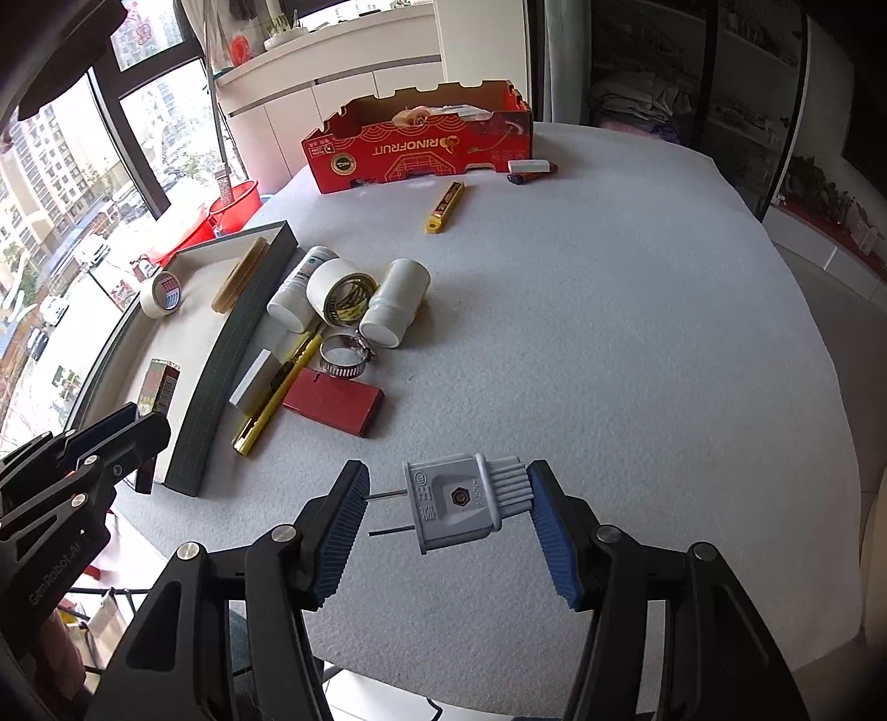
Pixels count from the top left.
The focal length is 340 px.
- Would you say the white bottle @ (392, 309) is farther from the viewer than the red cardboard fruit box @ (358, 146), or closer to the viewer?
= closer
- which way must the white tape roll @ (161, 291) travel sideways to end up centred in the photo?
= right
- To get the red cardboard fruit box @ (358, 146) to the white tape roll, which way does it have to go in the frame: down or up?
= down
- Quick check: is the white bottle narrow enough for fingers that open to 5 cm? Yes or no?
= Yes.
